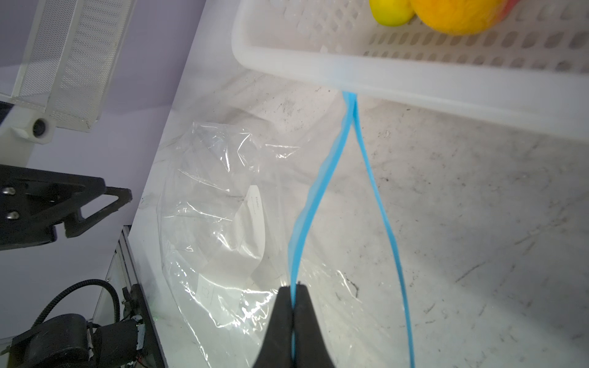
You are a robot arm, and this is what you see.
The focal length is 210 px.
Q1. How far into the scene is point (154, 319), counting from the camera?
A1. Estimated at 0.369 m.

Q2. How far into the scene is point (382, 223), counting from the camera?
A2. Estimated at 0.162 m.

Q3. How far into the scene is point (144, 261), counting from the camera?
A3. Estimated at 0.444 m.

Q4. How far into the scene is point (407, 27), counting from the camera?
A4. Estimated at 0.172 m.

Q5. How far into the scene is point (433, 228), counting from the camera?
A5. Estimated at 0.142 m.

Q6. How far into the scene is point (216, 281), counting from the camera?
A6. Estimated at 0.274 m.

